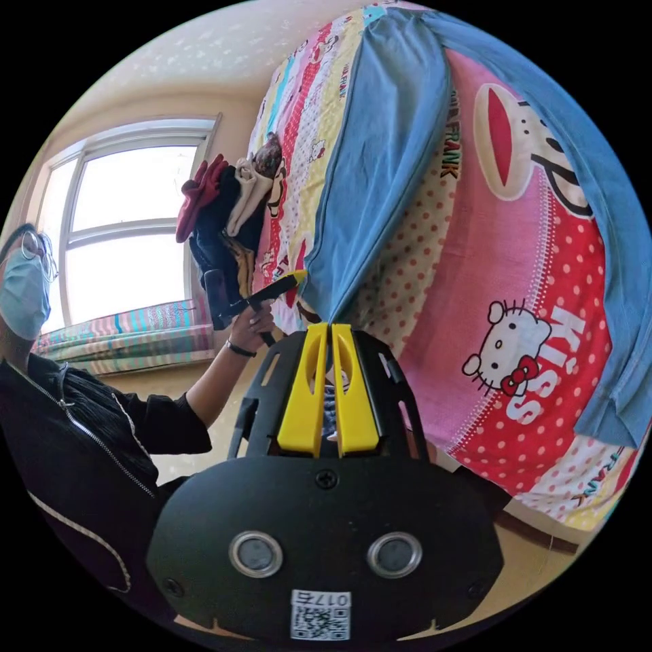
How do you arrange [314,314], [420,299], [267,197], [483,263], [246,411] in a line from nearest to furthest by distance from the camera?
[246,411] < [483,263] < [420,299] < [314,314] < [267,197]

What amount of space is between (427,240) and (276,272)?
13.47 inches

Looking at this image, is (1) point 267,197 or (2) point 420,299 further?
(1) point 267,197

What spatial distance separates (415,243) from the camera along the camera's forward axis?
18.9cm

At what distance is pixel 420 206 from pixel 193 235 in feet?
2.359

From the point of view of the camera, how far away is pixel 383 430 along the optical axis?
61mm

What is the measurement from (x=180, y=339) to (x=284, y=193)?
1.169 metres

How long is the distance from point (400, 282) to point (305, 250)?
0.219 meters

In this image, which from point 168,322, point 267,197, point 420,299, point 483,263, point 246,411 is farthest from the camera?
point 168,322

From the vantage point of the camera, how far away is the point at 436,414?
16.3cm

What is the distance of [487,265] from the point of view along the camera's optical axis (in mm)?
132

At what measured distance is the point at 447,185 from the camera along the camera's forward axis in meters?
0.147

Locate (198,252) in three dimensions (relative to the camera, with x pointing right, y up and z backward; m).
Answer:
(-0.459, 0.278, -0.544)

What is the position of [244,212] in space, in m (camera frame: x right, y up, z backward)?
(-0.270, 0.385, -0.509)

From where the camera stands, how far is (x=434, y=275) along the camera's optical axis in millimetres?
177

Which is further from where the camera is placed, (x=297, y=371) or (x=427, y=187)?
(x=427, y=187)

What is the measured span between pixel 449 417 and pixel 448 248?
170 millimetres

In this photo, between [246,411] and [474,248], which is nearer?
[246,411]

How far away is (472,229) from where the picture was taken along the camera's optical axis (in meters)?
0.140

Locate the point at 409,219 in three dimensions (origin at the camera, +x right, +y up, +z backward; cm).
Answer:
(9.7, 13.3, -19.0)

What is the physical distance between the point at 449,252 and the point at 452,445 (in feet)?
0.642

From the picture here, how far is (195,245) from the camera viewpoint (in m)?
0.538

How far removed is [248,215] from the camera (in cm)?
52.2
